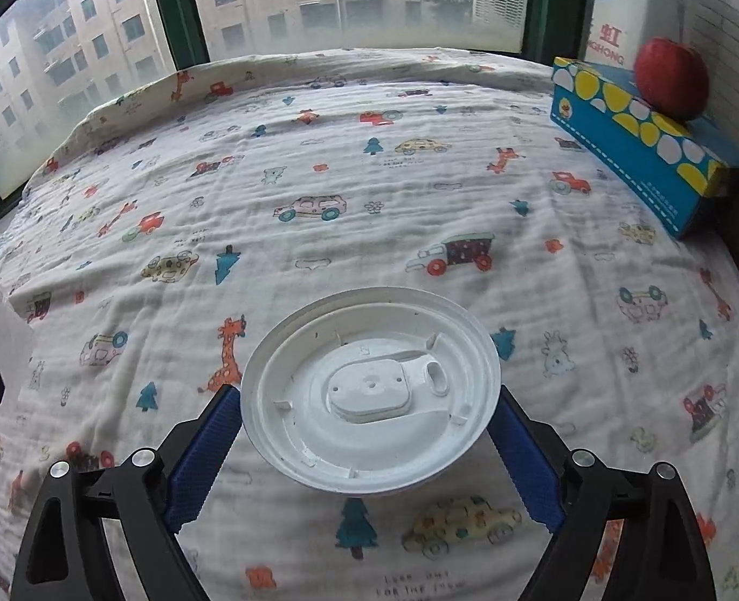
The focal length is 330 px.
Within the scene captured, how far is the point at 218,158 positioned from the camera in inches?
11.55

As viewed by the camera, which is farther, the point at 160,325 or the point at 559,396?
the point at 160,325

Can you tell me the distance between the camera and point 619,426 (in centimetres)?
12.7

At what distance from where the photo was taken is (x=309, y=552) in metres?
0.11

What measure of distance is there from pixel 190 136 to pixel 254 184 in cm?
18.8

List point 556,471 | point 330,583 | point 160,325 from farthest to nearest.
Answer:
1. point 160,325
2. point 330,583
3. point 556,471

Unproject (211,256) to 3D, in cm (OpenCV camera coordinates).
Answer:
(-11.0, -3.1, 21.2)

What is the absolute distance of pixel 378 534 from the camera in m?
0.12

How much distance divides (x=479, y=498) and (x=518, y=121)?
365 millimetres

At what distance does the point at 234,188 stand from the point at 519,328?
244mm

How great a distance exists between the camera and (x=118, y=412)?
147 millimetres

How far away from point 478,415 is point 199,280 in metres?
0.19

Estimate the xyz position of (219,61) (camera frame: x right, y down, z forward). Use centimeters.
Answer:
(-22.1, -35.3, 36.0)

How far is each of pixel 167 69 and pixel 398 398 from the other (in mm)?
579

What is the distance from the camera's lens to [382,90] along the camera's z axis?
36.6cm

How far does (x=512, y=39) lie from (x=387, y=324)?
63.9 cm

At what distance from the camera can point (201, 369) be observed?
16.4 centimetres

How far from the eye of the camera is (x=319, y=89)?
1.259 feet

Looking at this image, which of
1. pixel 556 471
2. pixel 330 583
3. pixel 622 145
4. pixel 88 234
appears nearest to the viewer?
pixel 556 471

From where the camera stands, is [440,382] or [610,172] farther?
[610,172]

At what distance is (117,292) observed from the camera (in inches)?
7.86

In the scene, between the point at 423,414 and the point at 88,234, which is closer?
the point at 423,414

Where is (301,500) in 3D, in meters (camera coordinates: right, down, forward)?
(-0.030, 0.088, 0.125)
